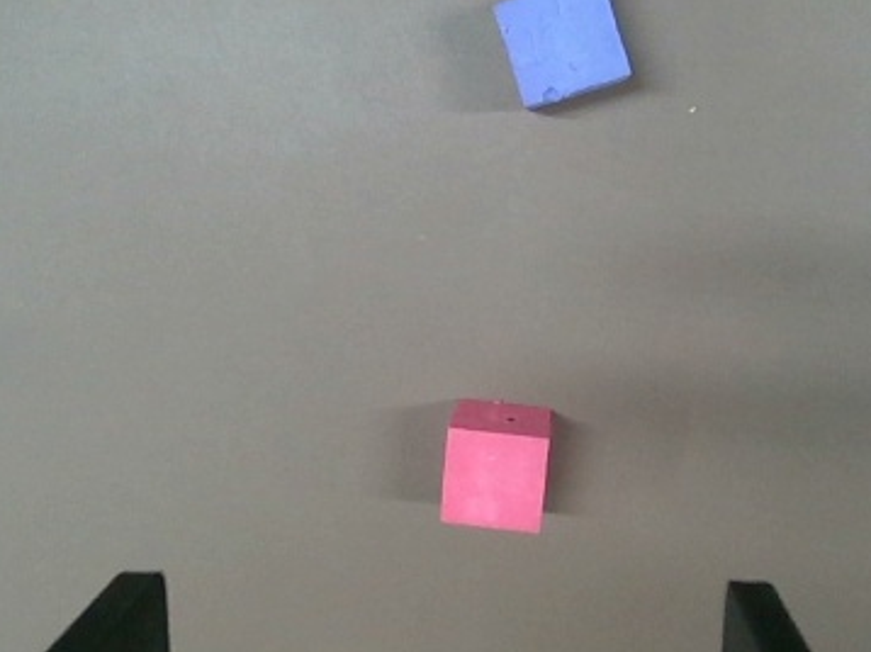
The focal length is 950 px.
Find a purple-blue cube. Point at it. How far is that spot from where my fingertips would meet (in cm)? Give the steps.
Where the fingertips would meet: at (447, 634), depth ≈ 16.4 cm
Purple-blue cube: at (563, 42), depth ≈ 51.2 cm
Ahead = object depth - fingertip depth = 51.2 - 16.4 = 34.8 cm
Right of the fingertips ≈ 4.1 cm
Down from the fingertips ≈ -19.0 cm
Distance = √(ahead² + right² + down²) = √(34.8² + 4.1² + (-19.0)²) = 39.9 cm
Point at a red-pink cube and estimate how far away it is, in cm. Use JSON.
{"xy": [499, 465], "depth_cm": 55.0}
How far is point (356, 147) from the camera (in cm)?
58.4
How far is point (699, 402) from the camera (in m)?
0.597
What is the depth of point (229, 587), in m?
0.631
